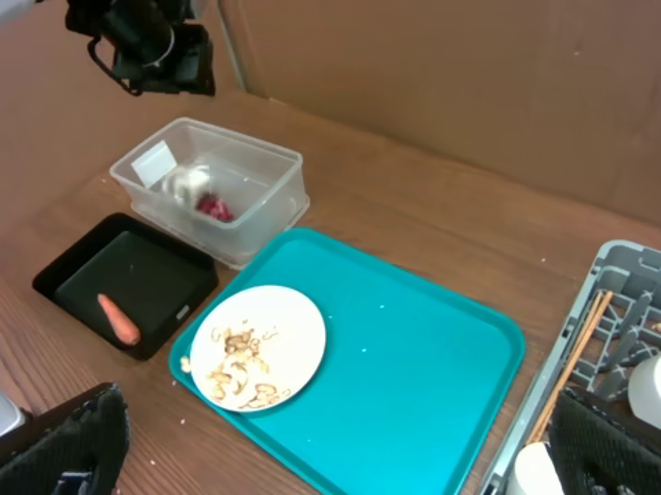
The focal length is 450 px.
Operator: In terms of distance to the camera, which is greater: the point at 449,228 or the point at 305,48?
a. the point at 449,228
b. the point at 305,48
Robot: b. the point at 305,48
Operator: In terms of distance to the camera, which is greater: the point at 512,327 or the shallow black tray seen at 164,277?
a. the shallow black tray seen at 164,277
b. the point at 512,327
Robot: a. the shallow black tray seen at 164,277
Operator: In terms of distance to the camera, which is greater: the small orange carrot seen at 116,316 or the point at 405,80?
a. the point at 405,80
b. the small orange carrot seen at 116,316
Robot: a. the point at 405,80
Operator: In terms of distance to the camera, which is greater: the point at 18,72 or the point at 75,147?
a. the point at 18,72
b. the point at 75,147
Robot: b. the point at 75,147
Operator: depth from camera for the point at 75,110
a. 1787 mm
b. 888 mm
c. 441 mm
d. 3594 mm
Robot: b. 888 mm
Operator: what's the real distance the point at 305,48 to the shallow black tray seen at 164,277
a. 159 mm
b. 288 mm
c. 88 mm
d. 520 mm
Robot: d. 520 mm
